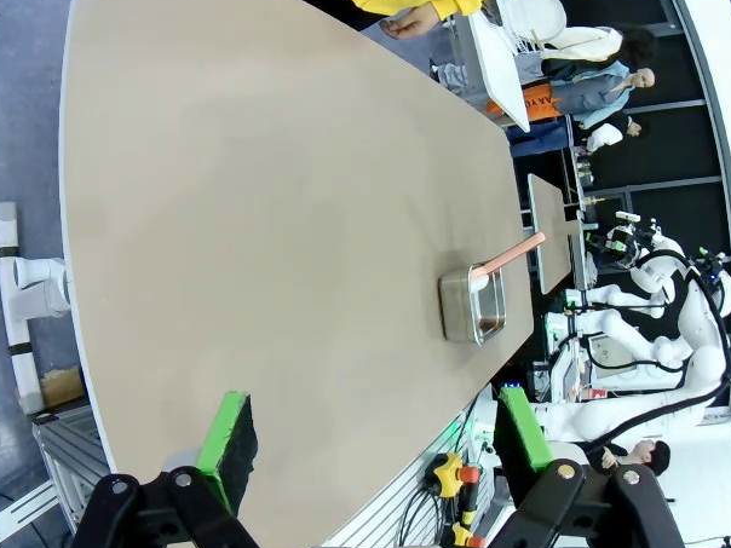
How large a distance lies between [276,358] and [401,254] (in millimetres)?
264

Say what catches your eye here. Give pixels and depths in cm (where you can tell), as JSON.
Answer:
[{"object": "pan", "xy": [473, 306], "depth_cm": 64.4}, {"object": "handle", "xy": [514, 254]}]

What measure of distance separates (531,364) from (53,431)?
201.5 centimetres

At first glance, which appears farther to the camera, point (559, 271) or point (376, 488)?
point (559, 271)

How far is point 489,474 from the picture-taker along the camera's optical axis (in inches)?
47.57

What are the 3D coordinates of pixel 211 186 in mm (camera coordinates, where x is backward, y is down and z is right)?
(-333, -70, -124)

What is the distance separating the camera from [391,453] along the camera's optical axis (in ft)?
1.688

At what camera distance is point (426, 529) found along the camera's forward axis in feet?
2.847

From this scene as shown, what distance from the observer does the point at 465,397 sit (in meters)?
0.729

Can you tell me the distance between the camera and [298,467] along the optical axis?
0.380 m

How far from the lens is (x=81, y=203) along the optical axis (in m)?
0.240

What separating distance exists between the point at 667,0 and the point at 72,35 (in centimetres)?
552.2

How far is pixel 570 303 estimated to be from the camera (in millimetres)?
2516

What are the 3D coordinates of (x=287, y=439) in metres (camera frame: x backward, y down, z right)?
(-0.373, 0.149, -0.071)

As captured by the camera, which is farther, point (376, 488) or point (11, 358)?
point (11, 358)

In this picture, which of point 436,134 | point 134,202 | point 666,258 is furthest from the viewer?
point 666,258

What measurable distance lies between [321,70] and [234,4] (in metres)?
0.139

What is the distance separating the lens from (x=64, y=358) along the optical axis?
0.882m
